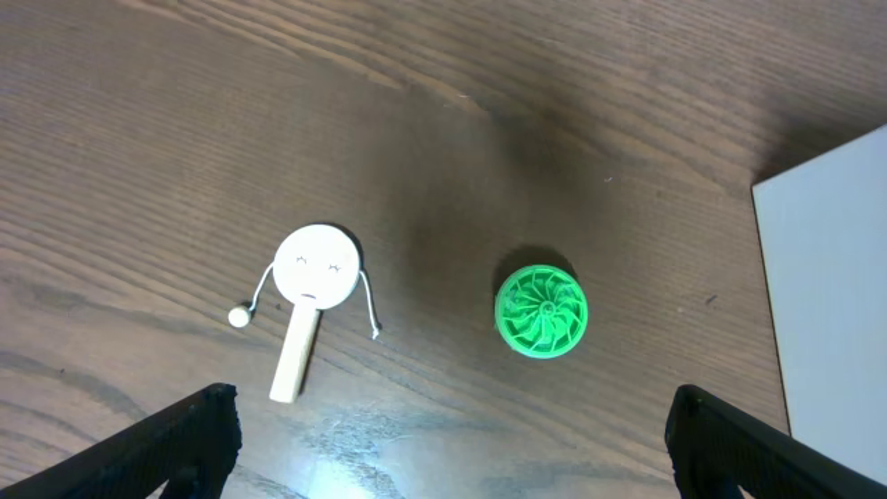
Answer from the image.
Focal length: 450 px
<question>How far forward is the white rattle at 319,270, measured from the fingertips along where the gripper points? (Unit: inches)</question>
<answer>6.3 in</answer>
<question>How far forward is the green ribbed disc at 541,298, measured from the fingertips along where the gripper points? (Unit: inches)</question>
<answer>5.5 in</answer>
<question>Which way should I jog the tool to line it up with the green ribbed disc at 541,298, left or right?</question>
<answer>Right</answer>
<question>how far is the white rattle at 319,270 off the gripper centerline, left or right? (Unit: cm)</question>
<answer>7.4 cm left</answer>
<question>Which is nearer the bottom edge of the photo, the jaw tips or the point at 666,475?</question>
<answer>The point at 666,475</answer>
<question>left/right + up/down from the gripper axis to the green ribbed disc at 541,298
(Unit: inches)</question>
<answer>2.1 in right, then 2.4 in down</answer>
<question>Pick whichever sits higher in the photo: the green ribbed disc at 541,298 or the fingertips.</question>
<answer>The green ribbed disc at 541,298</answer>
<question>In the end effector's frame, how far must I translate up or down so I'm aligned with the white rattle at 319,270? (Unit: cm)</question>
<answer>5.5 cm down</answer>
